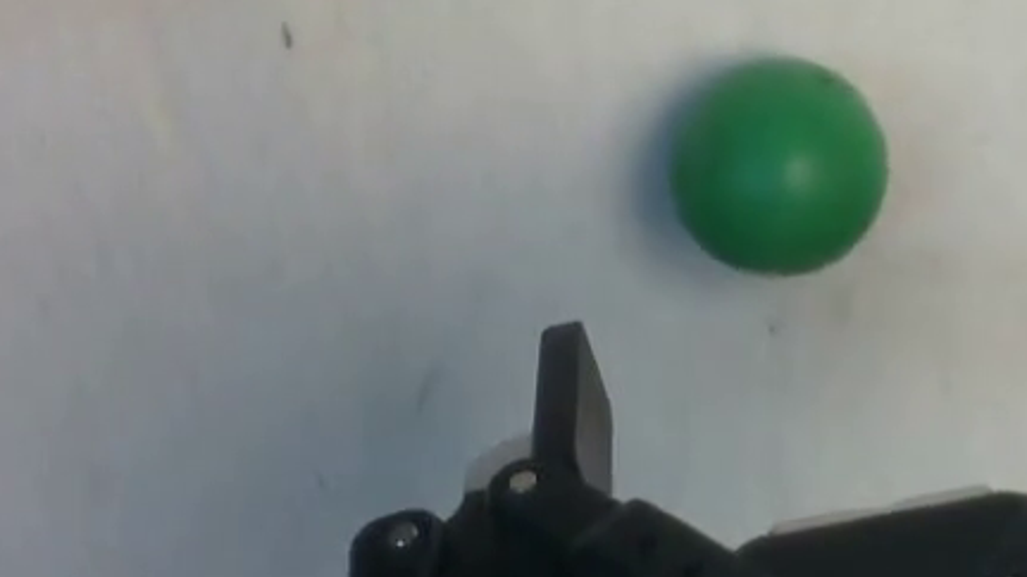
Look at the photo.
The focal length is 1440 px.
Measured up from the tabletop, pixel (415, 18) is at 0.0 inches.
